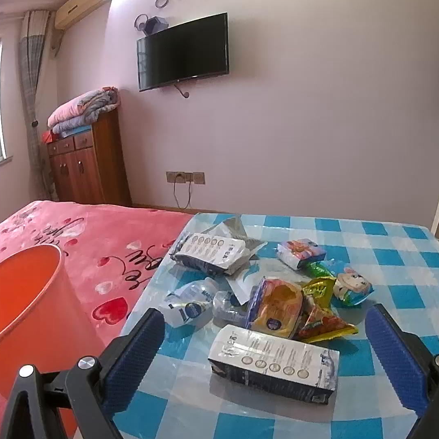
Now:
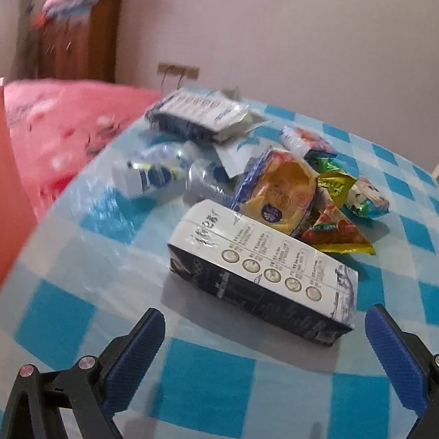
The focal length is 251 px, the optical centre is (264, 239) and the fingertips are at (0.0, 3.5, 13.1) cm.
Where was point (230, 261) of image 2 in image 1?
[247, 363]
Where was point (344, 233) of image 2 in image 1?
[328, 325]
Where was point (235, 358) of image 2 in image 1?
[261, 420]
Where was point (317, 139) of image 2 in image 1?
[306, 247]
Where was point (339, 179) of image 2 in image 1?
[322, 283]
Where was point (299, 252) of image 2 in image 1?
[293, 348]
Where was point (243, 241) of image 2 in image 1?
[254, 349]
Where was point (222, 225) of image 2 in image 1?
[240, 341]
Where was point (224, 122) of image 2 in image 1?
[229, 260]
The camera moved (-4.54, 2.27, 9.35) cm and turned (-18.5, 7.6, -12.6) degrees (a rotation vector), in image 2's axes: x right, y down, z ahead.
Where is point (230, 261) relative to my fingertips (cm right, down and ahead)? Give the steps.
In image 1: (247, 363)
Lens distortion: too large to triangulate
Estimated depth ≈ 14.9 cm
Right of the camera = (x − centre x) × depth / focal length = (230 − 264) × 14.9 / 251 = -2.0 cm
Down from the camera = (y − centre y) × depth / focal length = (261 − 239) × 14.9 / 251 = 1.3 cm
Offset = (right, down, depth) − fingertips = (-2.0, 1.3, 14.9) − (0.0, 3.5, 13.1) = (-2.0, -2.2, 1.8) cm
Between the fingers? no
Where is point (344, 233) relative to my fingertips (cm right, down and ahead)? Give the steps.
In image 1: (328, 325)
Lens distortion: small
Corrected for the turn = (328, 325) rotated by (18.5, -7.6, 12.6) degrees = (281, 248)
Disparity in x = 281 − 344 = -63 px
Pixels from centre = 281 − 264 = 17 px
Depth = (focal length × move right − pixels from centre × move ahead) / disparity = (251 × (-4.54) − 17 × 9.35) / (-63) = (-1139.54 − 158.95) / (-63) = -1298.49 / (-63) = 20.6 cm
Right of the camera ≈ 6.8 cm
Down from the camera ≈ -0.5 cm
Offset = (right, down, depth) − fingertips = (6.8, -0.5, 20.6) − (0.0, 3.5, 13.1) = (6.8, -4.0, 7.5) cm
Between the fingers? no
